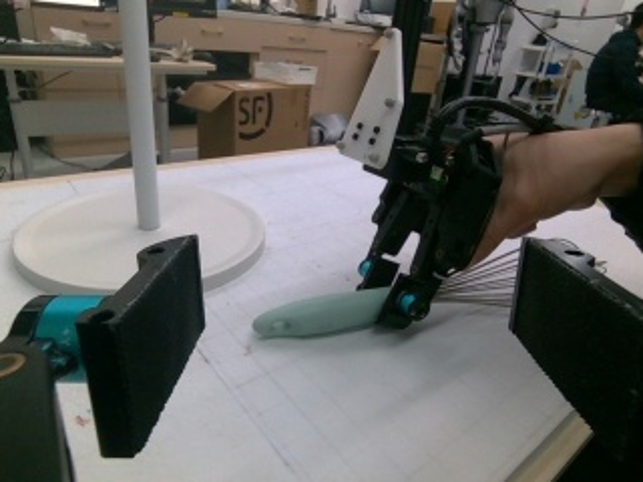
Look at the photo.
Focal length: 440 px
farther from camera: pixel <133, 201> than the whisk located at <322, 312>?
yes
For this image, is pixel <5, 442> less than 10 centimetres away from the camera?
yes
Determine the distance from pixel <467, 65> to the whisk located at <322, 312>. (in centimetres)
approx 368.8 centimetres
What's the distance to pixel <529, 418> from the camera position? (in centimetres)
Approximately 25.6 centimetres.
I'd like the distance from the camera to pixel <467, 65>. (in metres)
Maybe 3.481 metres.
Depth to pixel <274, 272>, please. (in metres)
About 0.370 metres.
